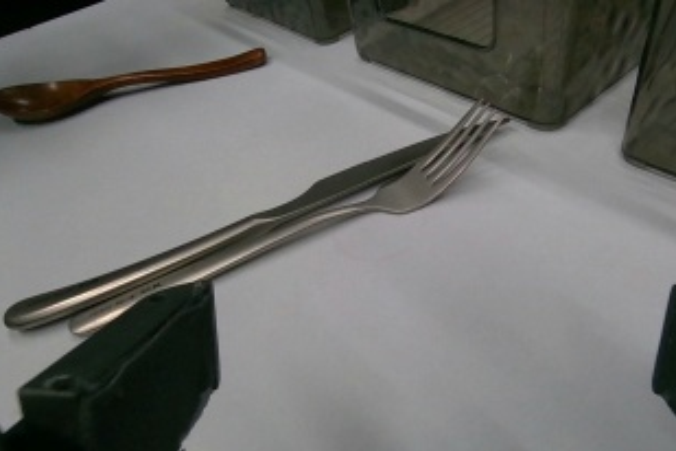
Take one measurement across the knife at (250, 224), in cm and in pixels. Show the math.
Real size: about 18.9 cm
Opposite edges: (5, 323), (425, 154)
Apparent size = sqrt((425 - 5)^2 + (323 - 154)^2) = 453 px
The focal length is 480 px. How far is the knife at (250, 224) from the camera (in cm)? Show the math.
Depth = focal length * real size / apparent size = 480 * 18.9 / 453 = 20.0 cm
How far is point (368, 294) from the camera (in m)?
0.178
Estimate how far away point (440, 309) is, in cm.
16.8
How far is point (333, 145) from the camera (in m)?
0.242
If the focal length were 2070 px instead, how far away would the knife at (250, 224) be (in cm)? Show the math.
Depth = focal length * real size / apparent size = 2070 * 18.9 / 453 = 86.4 cm
